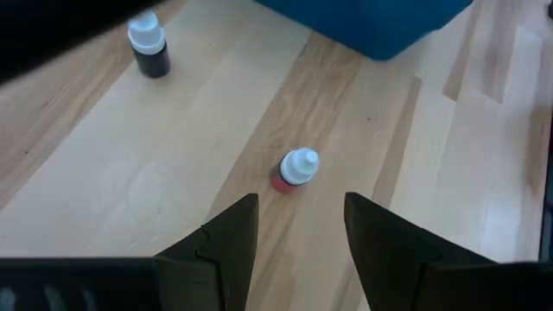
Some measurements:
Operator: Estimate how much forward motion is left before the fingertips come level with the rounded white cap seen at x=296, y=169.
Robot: About 4 centimeters.
